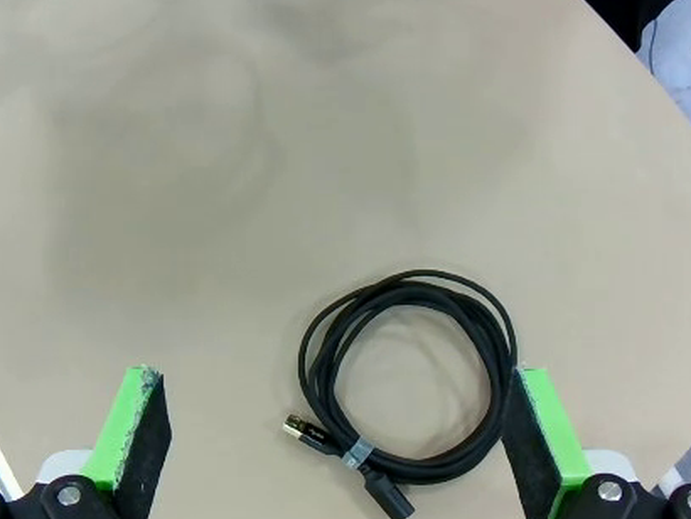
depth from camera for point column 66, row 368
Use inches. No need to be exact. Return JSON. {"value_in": 14}
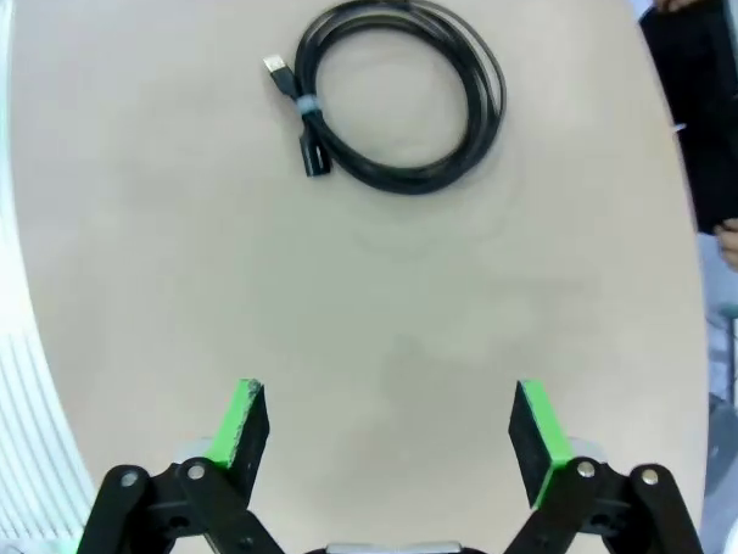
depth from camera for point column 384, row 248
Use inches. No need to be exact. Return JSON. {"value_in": 12}
